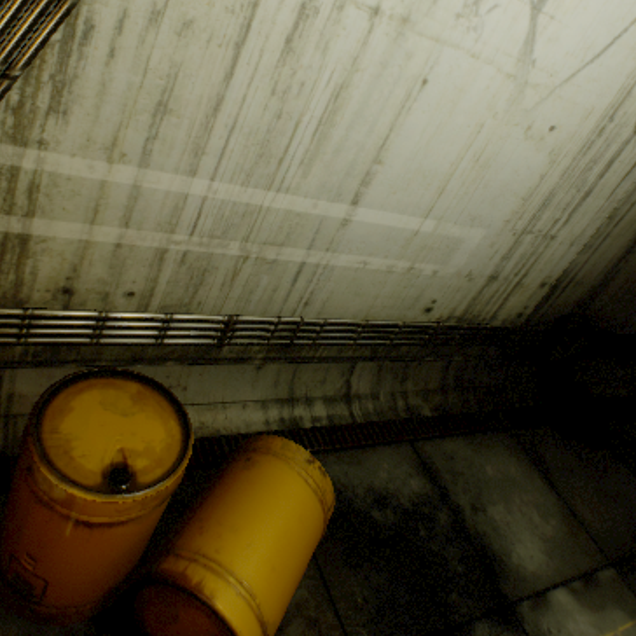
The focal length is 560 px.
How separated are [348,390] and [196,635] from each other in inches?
109

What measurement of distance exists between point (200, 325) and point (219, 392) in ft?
2.61

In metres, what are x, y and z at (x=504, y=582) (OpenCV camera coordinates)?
(1.49, 2.08, 4.83)

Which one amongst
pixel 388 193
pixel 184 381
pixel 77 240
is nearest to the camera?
pixel 77 240

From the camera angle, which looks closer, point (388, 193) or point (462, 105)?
point (462, 105)

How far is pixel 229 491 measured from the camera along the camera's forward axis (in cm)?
345

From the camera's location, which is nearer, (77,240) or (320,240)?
(77,240)

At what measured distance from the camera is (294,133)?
335 cm

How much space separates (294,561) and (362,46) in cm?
299

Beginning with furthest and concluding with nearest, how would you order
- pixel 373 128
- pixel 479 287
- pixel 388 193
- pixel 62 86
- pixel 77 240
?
pixel 479 287
pixel 388 193
pixel 373 128
pixel 77 240
pixel 62 86

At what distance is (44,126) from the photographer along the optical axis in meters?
2.72

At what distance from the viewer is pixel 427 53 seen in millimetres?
3313

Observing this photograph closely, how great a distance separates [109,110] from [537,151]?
3.27 metres

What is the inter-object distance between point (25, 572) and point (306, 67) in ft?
9.99

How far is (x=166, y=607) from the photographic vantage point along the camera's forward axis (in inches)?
121

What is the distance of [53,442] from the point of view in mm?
2678

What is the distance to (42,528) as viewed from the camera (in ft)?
8.97

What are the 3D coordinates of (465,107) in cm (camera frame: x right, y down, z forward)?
(103, -148, 375)

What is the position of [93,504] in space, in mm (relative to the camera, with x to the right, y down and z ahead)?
(-994, 800, 2581)

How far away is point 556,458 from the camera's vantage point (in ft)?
21.1

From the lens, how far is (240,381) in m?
4.84

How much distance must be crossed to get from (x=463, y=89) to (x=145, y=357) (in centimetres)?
298
